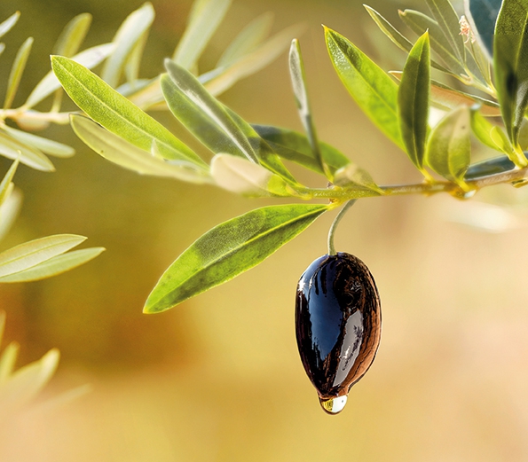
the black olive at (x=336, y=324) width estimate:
0.6 inches.
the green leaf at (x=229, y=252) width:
0.3 inches.
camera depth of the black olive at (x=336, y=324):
4.8 inches.
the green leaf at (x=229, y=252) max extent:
1.3 inches.
